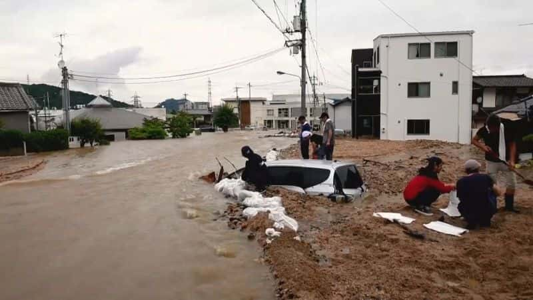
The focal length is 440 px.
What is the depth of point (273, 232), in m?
6.812
